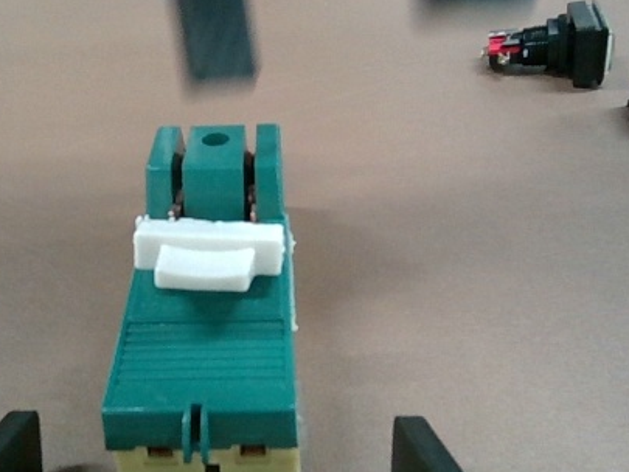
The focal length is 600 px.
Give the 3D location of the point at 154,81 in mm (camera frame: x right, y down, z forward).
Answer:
(-95, -92, 348)

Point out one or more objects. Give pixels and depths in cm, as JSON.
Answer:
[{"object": "smooth white plastic lever", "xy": [210, 253], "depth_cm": 15.8}]

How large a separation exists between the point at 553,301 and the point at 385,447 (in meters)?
0.082

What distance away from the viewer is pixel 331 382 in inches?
6.87

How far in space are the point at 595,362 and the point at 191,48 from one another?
0.154 meters

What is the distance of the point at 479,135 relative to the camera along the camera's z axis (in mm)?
295

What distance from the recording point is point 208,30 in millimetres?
188

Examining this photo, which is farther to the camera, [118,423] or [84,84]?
[84,84]

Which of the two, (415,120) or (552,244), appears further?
(415,120)

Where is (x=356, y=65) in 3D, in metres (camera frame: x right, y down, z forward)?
(0.025, -0.103, 0.365)

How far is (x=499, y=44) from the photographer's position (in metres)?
0.351

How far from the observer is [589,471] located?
0.156 metres

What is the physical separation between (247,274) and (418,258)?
0.087m

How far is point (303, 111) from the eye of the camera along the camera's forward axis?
316mm

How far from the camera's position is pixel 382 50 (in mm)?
386

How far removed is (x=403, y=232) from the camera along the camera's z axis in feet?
0.763

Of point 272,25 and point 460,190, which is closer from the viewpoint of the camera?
point 460,190

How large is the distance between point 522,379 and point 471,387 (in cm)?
1.5
